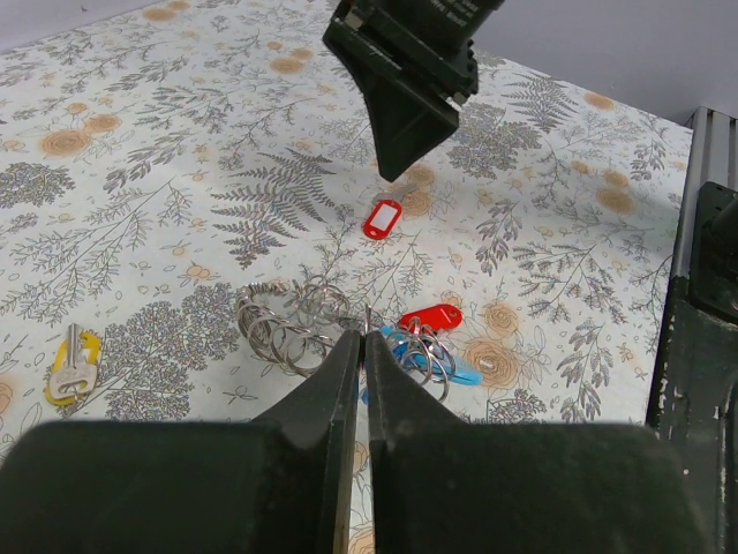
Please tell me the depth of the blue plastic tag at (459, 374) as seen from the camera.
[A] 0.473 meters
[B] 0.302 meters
B
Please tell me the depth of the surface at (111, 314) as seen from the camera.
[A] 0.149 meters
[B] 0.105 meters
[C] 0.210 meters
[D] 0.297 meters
D
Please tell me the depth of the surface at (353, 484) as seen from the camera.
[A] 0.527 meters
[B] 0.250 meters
B
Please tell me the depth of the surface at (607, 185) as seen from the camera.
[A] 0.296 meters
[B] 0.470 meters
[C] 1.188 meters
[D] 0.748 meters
B
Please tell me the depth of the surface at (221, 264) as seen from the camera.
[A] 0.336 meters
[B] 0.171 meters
A
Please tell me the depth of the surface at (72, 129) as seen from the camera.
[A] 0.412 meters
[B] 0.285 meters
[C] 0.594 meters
A
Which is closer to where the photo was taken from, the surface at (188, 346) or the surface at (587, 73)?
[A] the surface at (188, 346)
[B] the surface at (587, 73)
A
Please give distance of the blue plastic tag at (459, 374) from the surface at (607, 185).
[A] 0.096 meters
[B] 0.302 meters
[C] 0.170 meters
B
